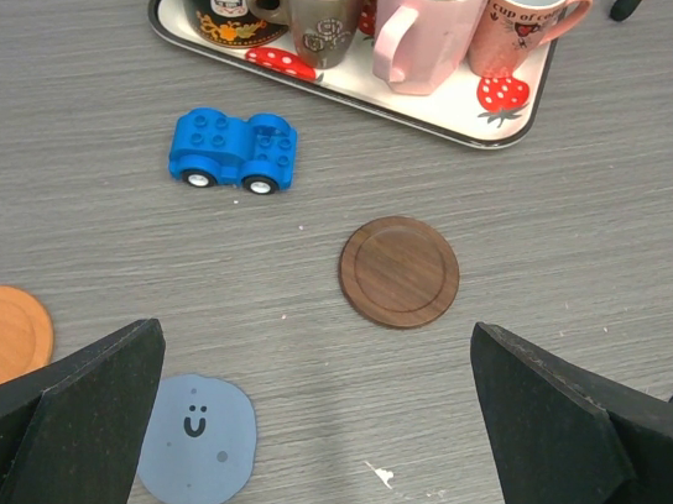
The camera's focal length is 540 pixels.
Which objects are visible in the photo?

The photo shows a tray holding several mugs, a blue toy car, a brown round coaster, an orange round coaster and a blue coaster with a smiling face.

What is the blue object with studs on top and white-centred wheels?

It is a toy car made of building blocks.

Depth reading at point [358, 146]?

448 mm

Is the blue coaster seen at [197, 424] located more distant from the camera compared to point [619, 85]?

no

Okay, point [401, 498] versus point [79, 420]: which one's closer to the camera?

point [79, 420]

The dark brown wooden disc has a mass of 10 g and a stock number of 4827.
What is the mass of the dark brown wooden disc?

10 g

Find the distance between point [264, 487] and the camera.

338 mm

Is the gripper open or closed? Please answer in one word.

Open

